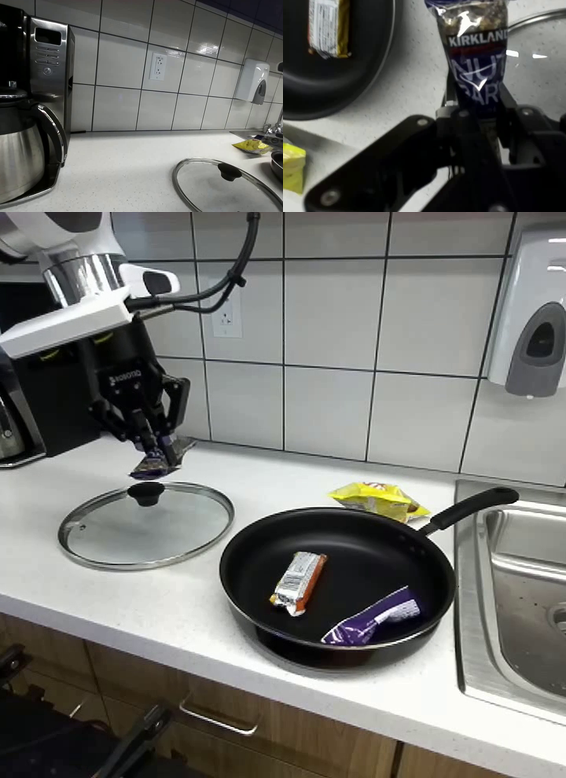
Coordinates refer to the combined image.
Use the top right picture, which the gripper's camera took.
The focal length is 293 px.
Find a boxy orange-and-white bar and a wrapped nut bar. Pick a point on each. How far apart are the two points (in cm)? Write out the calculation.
Boxy orange-and-white bar: at (326, 8), depth ≈ 31.2 cm
Wrapped nut bar: at (474, 36), depth ≈ 13.3 cm
Difference across the image ≈ 13.8 cm
Depth difference = 31.2 - 13.3 = 17.9 cm
Total distance = √(difference across the image² + depth difference²) = √(13.8² + 17.9²) = 22.6 cm
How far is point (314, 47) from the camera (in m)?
0.331
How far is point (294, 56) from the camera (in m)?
0.376
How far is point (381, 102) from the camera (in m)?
0.372
